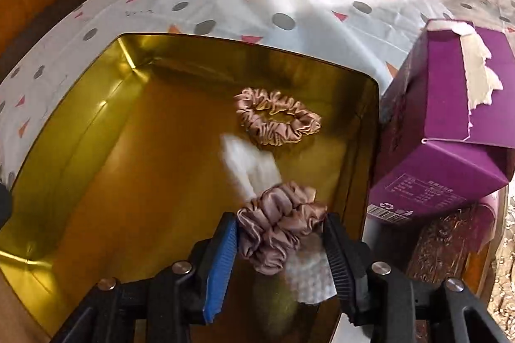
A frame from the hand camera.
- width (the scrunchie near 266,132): 7 centimeters.
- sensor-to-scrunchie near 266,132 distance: 20 centimeters.
